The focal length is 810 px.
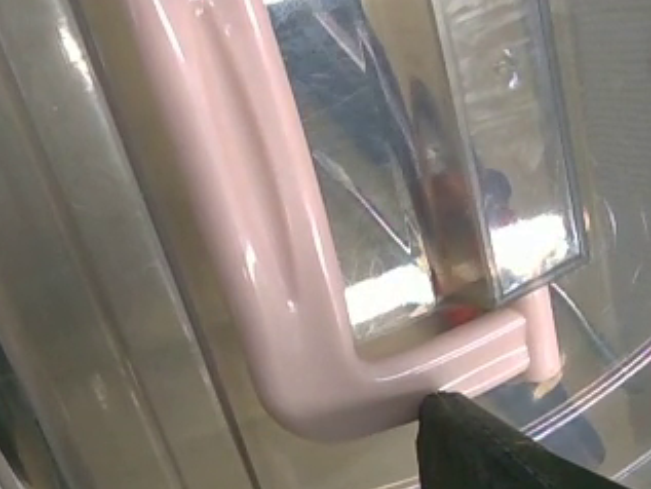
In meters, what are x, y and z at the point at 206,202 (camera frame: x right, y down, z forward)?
(-0.019, -0.006, 0.126)

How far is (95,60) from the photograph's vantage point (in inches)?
4.93

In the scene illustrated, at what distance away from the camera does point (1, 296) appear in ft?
0.41

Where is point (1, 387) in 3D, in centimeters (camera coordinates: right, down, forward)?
(-5.5, 2.4, 12.9)

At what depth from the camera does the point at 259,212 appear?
128mm

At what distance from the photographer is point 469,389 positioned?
153mm

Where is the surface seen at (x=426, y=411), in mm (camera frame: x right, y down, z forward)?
(18, 30, 142)

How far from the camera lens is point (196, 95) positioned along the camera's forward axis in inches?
4.81

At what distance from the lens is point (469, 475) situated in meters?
0.12

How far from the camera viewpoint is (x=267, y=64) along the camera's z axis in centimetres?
12.5

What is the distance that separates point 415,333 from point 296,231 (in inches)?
1.56

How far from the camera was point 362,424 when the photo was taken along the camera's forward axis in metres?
0.14

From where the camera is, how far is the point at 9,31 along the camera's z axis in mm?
121
